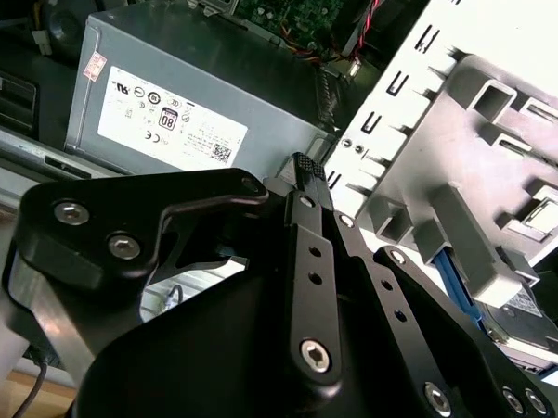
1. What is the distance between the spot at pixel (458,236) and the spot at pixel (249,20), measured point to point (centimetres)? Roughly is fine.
About 26 cm.
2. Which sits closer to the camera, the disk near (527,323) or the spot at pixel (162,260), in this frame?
The spot at pixel (162,260).
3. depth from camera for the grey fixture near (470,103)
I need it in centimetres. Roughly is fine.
About 30 cm.
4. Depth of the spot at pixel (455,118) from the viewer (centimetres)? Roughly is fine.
About 34 cm.
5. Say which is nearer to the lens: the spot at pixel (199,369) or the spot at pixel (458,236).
The spot at pixel (199,369).
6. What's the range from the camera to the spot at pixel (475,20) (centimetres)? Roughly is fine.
About 30 cm.
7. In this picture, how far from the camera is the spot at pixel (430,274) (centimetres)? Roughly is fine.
About 46 cm.
